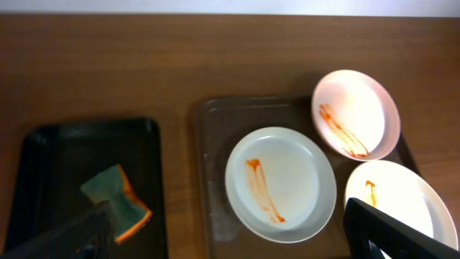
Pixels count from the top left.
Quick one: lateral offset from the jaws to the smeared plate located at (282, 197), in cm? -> Right: 8.7 cm
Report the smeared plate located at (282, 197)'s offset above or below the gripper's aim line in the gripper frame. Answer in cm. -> Down: 20.1 cm
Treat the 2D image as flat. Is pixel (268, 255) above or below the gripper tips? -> Below
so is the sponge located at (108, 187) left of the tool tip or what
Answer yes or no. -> Yes
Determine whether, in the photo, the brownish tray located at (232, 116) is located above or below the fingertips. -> Above
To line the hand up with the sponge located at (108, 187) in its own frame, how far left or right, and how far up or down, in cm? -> Left: 17.2 cm, down: 14.4 cm
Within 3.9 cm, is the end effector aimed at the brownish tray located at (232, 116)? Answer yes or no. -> No
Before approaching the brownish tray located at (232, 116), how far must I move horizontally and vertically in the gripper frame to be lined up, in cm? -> Right: 0.4 cm, down: 9.8 cm
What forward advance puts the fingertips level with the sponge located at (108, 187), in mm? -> 187 mm
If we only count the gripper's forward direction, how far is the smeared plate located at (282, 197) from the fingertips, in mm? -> 231 mm
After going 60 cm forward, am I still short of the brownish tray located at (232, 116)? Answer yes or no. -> No
